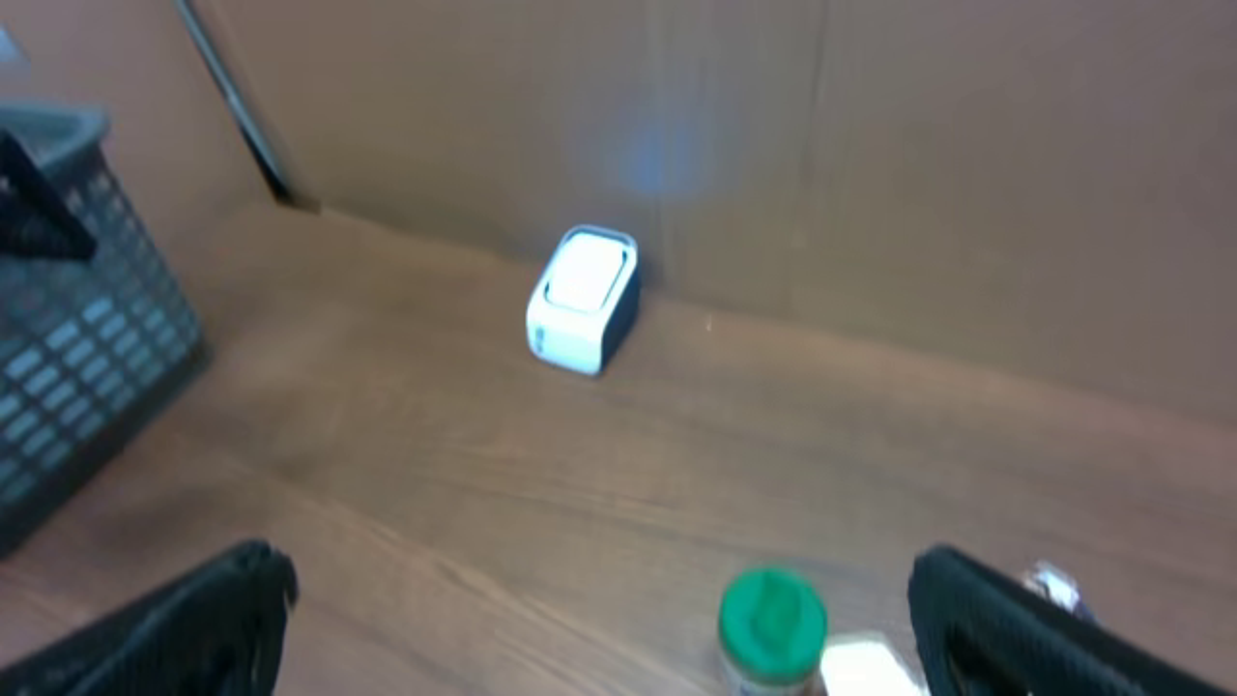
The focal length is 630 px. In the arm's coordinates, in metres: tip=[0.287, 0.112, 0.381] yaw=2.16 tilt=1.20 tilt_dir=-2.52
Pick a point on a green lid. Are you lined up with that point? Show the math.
Green lid: pixel (776, 617)
Spot straight below the gripper: below the picture
Offset right in the picture ~ 0.070 m
Offset up in the picture ~ 0.106 m
Picture right, in the arm's axes = (cos(yaw), sin(yaw)) = (cos(2.16), sin(2.16)) = (-0.556, 0.831)
Picture up, in the arm's axes = (-sin(yaw), cos(yaw)) = (-0.831, -0.556)
Move = offset right * picture right + offset up * picture up = 0.070 * (-0.556, 0.831) + 0.106 * (-0.831, -0.556) = (-0.127, -0.001) m
Target = tip + move = (0.287, 0.112) + (-0.127, -0.001) = (0.160, 0.111) m
Length of the move = sqrt((-0.127)**2 + (-0.001)**2) = 0.127 m
Lined up (within 0.02 m)? 0.127 >= 0.02, so no
